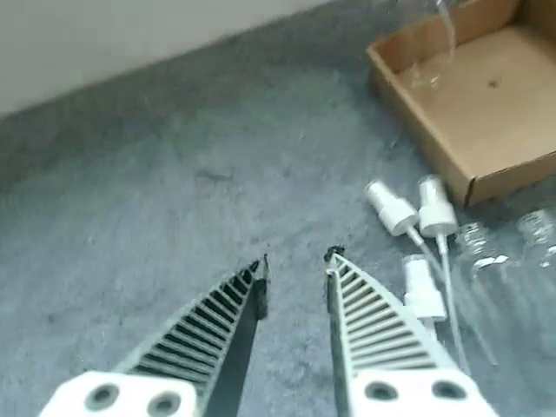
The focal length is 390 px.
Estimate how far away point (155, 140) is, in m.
0.38
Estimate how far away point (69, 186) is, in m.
0.38
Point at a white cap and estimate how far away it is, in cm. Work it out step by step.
Position in the image: (398, 216)
Edges: (371, 182), (407, 227)
Size in the image = sqrt((407 - 371)^2 + (227 - 182)^2) = 58 px
Real size: about 4.3 cm
Depth = focal length * real size / size in the image = 390 * 4.3 / 58 = 28.9 cm
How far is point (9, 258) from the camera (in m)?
0.36
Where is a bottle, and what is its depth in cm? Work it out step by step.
Position in the image: (487, 278)
Edges: (480, 223), (500, 362)
Size in the image = sqrt((500 - 480)^2 + (362 - 223)^2) = 140 px
Real size: about 8.9 cm
Depth = focal length * real size / size in the image = 390 * 8.9 / 140 = 24.8 cm
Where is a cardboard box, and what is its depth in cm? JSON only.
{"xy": [483, 125], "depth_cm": 30.3}
